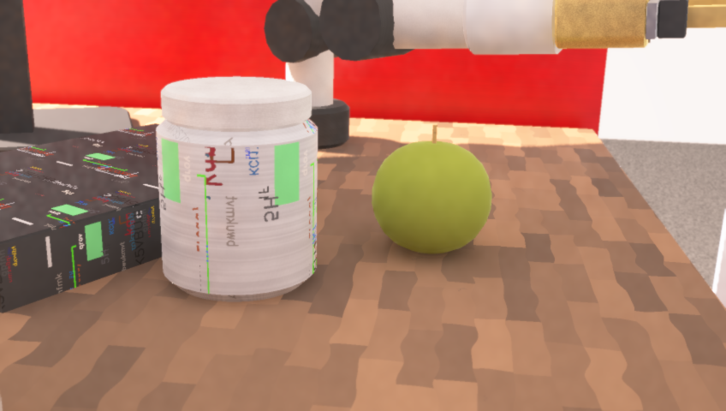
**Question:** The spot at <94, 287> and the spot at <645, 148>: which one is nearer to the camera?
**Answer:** spot at <94, 287>

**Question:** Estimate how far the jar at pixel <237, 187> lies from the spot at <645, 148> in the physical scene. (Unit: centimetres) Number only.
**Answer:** 451.4

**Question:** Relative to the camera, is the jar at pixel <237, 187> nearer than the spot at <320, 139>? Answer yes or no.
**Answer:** Yes

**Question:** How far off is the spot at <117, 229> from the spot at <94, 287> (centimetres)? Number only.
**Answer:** 3.2

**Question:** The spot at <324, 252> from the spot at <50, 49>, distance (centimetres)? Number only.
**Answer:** 56.7

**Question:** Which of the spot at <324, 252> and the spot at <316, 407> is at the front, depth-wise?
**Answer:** spot at <316, 407>

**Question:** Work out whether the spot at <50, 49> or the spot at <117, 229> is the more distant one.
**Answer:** spot at <50, 49>

